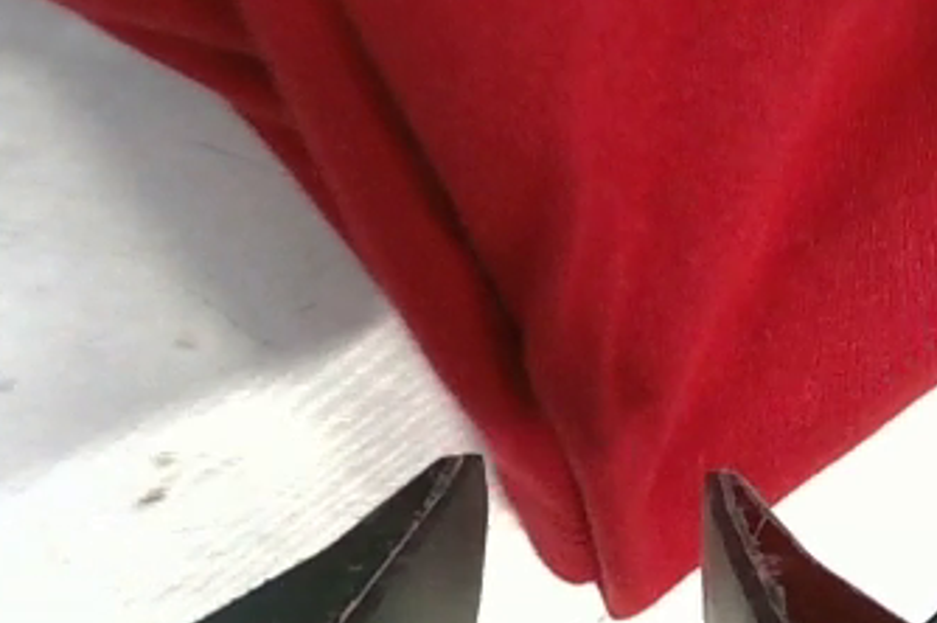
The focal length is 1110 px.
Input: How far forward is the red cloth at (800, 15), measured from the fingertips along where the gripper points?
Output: 4.6 cm
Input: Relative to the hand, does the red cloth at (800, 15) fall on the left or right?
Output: Right
